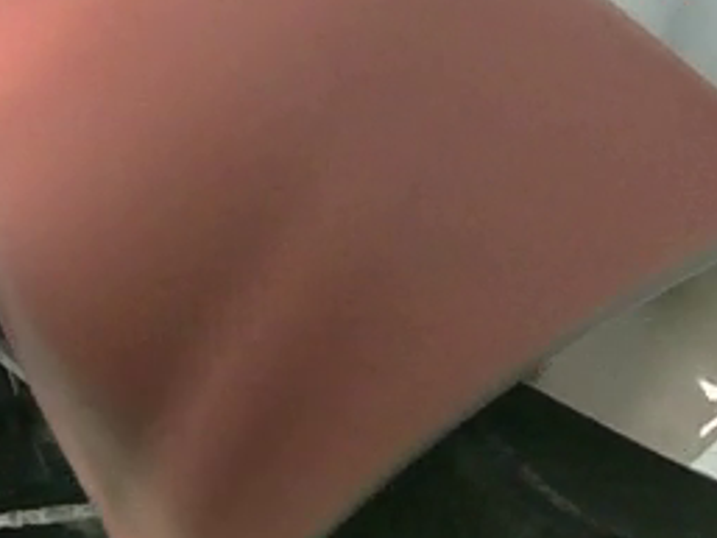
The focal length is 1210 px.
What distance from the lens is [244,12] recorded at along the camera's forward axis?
115mm

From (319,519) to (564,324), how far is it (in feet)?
0.079

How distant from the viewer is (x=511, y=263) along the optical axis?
100 mm

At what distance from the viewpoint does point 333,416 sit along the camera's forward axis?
9.8 cm

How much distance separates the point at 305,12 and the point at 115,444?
4.4cm

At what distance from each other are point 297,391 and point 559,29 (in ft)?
0.143

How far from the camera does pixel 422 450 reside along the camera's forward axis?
98 millimetres

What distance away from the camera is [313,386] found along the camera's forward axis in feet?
0.326

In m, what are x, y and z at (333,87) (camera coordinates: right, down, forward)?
(-0.003, -0.016, 0.109)

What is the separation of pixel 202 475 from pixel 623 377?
6.3 cm

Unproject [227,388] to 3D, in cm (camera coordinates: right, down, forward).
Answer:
(-1.1, 1.0, 10.2)

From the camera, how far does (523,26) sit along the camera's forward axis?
11.6 cm

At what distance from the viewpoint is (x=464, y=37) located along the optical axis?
11.3cm

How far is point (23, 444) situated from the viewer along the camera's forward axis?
21.9cm

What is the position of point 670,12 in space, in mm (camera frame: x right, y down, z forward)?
(171, -146, 718)

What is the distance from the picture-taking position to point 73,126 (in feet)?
0.380

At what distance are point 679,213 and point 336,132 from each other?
0.028m

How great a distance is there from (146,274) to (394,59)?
0.097ft
